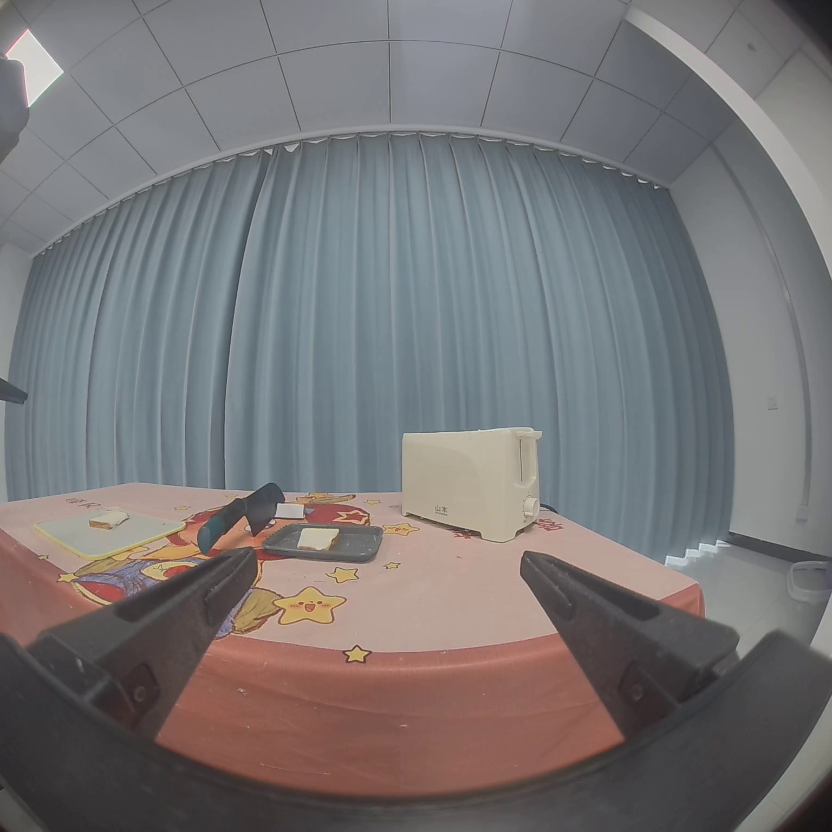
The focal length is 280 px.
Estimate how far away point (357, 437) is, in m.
1.252
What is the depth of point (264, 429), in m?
1.258
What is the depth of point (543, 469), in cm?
124.0
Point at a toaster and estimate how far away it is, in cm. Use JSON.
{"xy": [474, 481], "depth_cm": 39.7}
